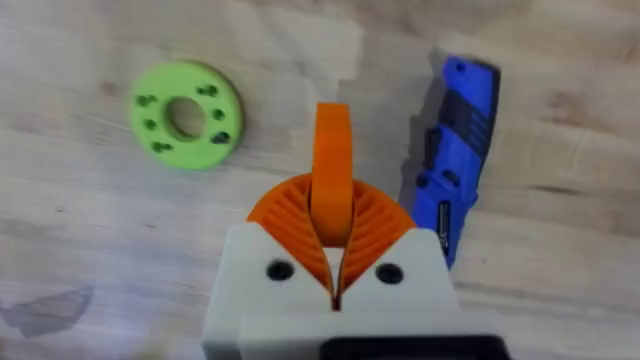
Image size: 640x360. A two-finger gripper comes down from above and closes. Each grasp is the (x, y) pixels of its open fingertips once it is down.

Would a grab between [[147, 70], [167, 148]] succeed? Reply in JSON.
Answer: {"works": false, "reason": "finger_hits_object"}

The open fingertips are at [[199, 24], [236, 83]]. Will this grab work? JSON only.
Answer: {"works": false, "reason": "finger_hits_object"}

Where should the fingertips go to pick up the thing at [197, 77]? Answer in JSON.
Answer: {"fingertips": [[150, 56], [188, 112]]}

